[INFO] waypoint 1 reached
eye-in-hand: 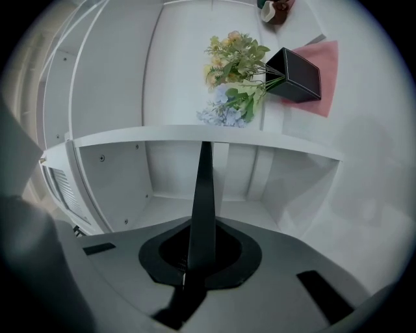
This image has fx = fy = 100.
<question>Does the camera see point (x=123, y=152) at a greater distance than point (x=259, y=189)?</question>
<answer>No.</answer>
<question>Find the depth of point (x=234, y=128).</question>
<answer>Roughly 87 mm.</answer>
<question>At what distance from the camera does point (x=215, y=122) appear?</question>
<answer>Roughly 226 mm.</answer>
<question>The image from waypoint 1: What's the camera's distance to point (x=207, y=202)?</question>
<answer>Roughly 93 mm.</answer>
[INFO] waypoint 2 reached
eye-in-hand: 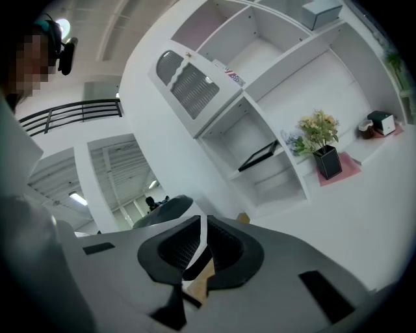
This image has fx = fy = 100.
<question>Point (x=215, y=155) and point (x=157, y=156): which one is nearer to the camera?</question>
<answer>Point (x=215, y=155).</answer>
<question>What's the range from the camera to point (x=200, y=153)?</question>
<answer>Roughly 825 mm.</answer>
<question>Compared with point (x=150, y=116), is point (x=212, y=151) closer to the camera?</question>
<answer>Yes.</answer>
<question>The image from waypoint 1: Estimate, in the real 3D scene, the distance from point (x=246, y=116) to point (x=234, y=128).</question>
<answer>Roughly 189 mm.</answer>
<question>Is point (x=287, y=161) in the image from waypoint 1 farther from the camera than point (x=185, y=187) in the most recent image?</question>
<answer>No.</answer>
